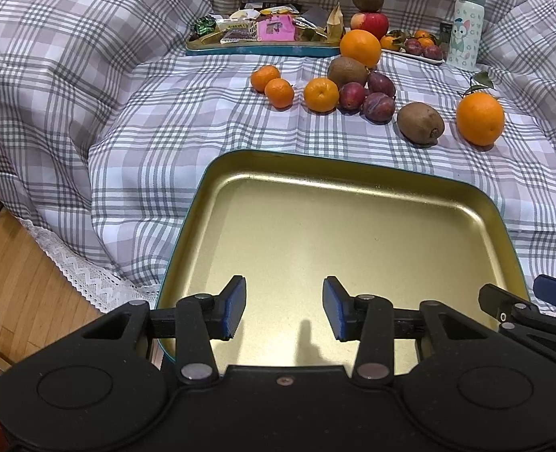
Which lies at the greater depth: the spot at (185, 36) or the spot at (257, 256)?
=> spot at (185, 36)
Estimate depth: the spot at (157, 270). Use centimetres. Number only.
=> 29.2
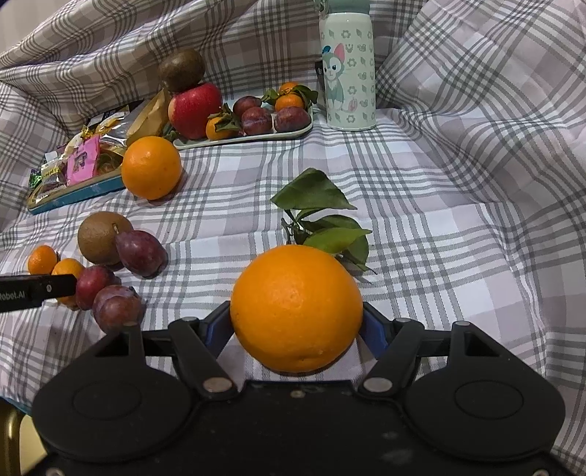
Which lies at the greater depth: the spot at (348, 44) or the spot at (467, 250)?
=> spot at (348, 44)
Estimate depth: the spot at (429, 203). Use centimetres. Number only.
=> 22.5
